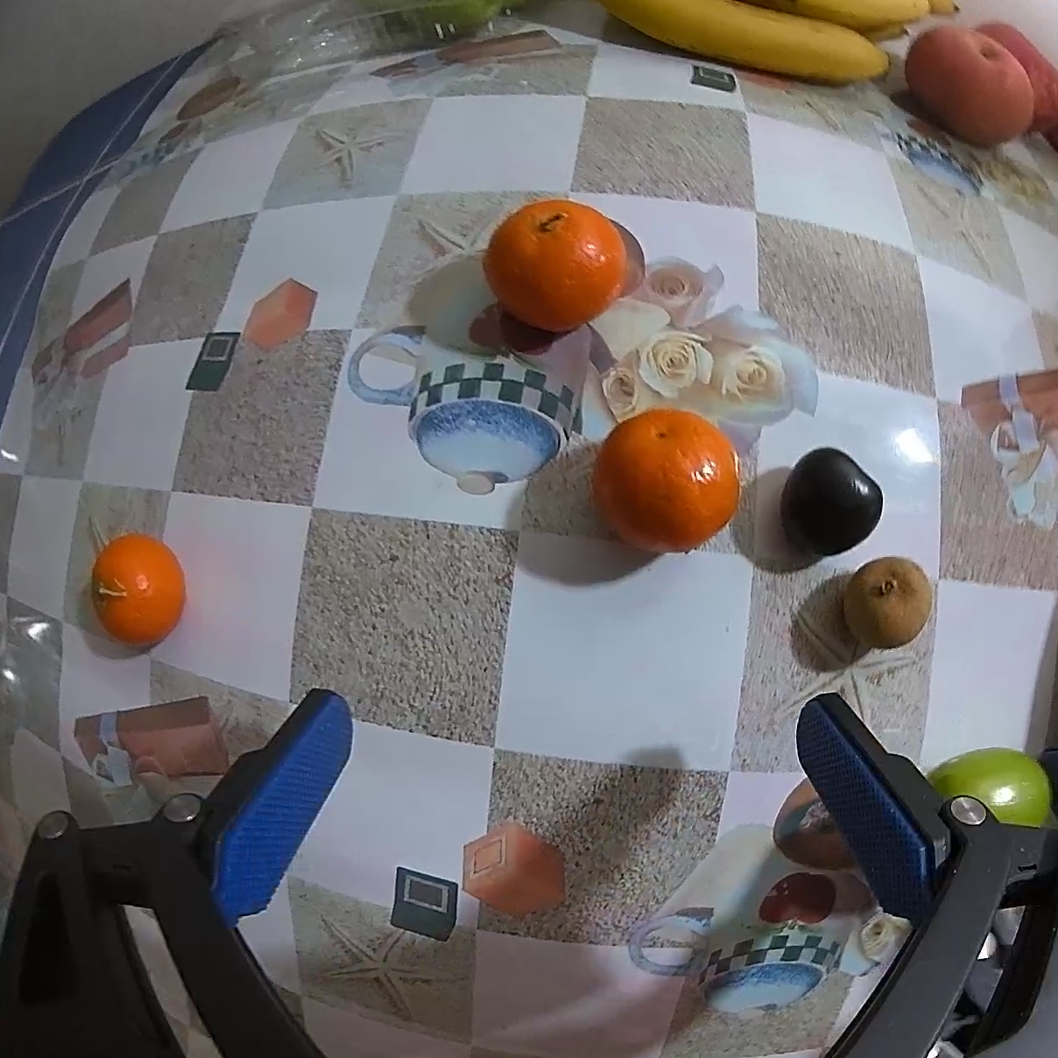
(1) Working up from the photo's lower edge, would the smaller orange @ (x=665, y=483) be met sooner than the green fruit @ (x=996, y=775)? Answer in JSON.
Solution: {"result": "no"}
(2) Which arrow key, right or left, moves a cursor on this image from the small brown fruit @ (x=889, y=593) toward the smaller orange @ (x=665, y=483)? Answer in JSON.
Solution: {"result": "left"}
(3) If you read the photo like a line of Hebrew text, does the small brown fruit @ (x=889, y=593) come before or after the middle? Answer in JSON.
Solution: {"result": "before"}
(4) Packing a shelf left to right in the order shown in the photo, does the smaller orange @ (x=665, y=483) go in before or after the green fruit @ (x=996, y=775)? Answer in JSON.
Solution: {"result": "before"}
